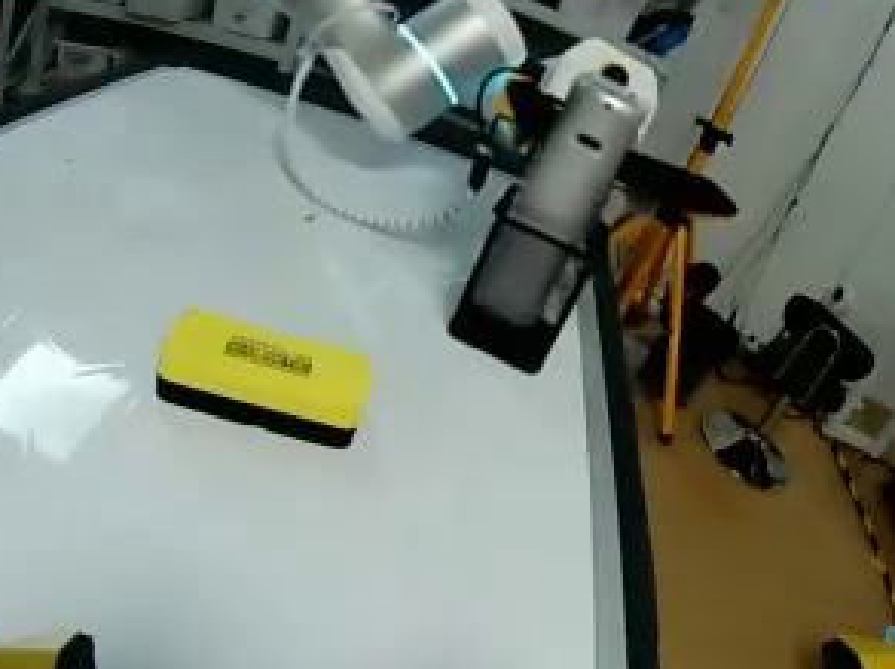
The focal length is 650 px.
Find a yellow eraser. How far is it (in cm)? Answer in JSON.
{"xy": [221, 368], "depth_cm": 30.8}
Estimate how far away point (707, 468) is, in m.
1.90
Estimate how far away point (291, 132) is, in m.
0.66
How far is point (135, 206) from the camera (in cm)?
44.3
